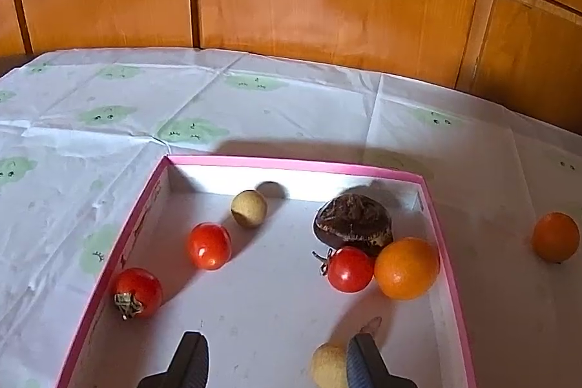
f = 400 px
Query: A hand sweeping in sideways from the left side of the frame would come level with which one first, the red tomato at pixel <208, 240> or the large orange at pixel <409, 264>?
Result: the red tomato
Query: If we cropped this photo down to only its right half, would the large orange at pixel <409, 264> still be in it?
Result: yes
